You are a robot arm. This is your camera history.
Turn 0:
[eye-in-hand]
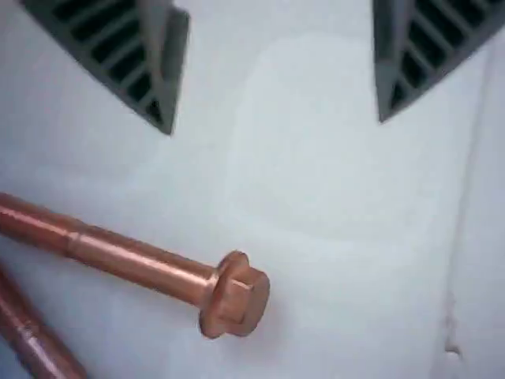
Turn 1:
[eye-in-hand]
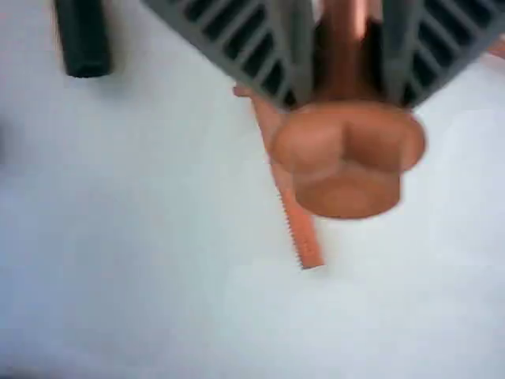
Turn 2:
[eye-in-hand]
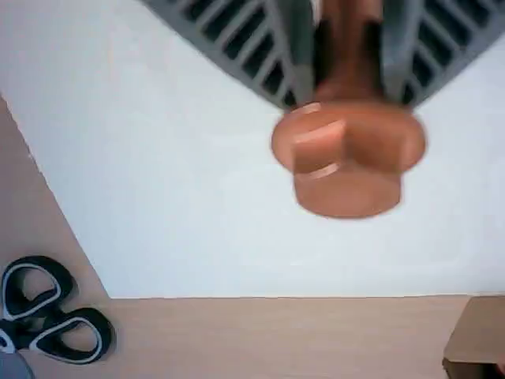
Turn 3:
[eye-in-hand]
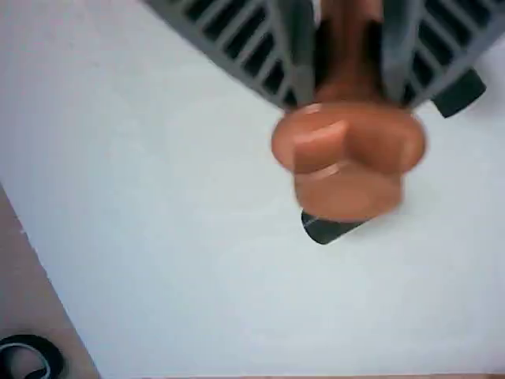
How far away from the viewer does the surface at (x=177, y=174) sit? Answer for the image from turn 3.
9.6 inches.
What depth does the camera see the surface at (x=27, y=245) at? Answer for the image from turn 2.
9.6 inches.
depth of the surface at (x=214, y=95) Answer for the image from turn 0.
7.4 inches.
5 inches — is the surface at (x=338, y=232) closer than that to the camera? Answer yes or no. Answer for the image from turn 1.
No.
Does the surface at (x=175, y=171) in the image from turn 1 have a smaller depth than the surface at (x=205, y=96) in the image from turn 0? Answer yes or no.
No.
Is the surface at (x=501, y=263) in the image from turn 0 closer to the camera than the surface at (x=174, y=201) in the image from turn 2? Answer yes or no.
Yes.
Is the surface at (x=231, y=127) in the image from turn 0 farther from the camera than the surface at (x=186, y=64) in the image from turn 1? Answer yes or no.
No.
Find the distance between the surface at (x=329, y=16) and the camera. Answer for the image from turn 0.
7.2 inches.
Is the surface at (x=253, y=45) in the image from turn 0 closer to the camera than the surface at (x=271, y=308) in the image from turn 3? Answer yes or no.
Yes.
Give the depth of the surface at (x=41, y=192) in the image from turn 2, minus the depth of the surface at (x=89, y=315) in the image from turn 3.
1.4 inches.
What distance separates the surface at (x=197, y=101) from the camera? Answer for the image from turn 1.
10.1 inches.
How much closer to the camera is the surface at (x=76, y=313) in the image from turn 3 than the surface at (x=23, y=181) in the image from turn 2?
1.4 inches.
